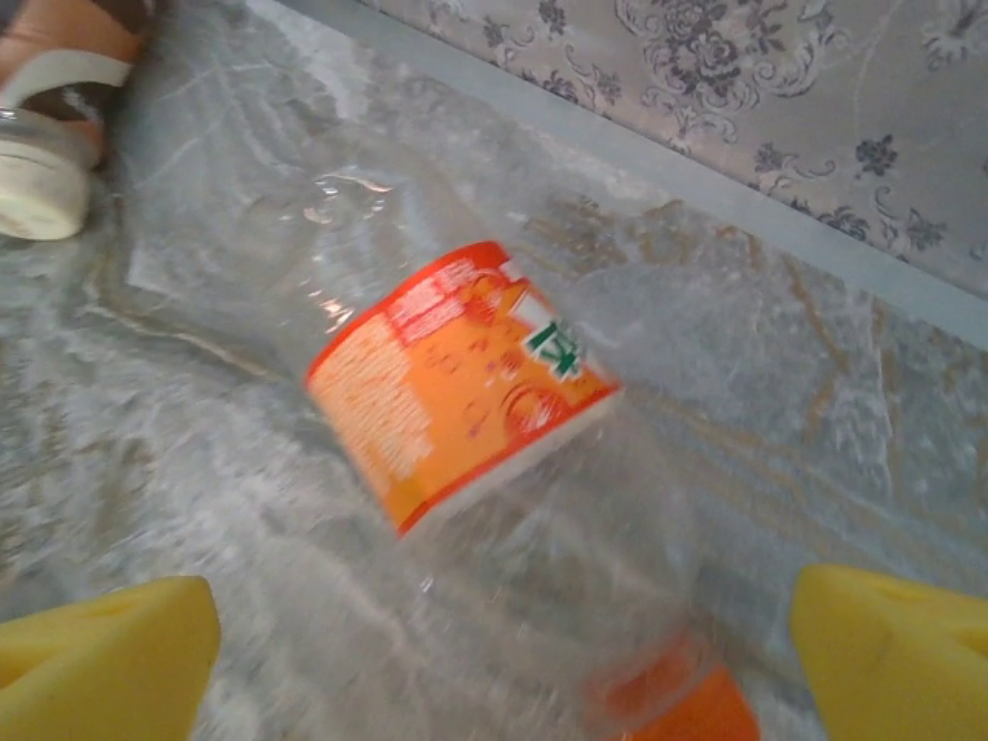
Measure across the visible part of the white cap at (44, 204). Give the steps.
Actual span ≈ 3.1 cm
Endpoints: (44, 147), (44, 240)
Apparent span = 240 − 147 = 93 px
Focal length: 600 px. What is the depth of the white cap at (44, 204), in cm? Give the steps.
Distance = focal length × actual span / apparent span = 600 × 3.1 / 93 = 20.0 cm
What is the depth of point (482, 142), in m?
0.21
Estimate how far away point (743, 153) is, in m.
0.20
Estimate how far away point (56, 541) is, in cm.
16.3
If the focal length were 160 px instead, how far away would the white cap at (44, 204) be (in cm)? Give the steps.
Distance = focal length × actual span / apparent span = 160 × 3.1 / 93 = 5.3 cm
